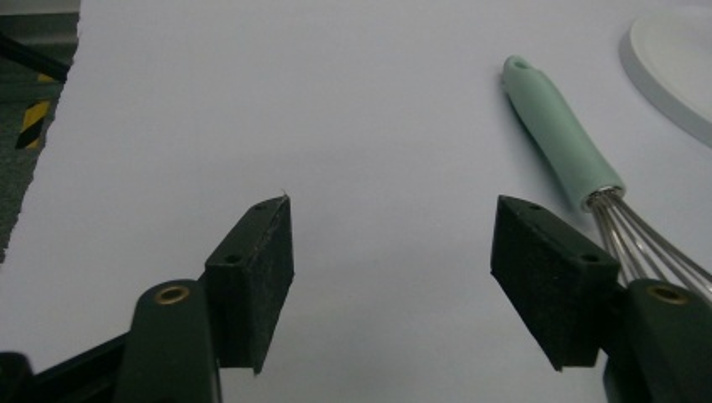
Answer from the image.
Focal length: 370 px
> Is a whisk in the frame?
yes
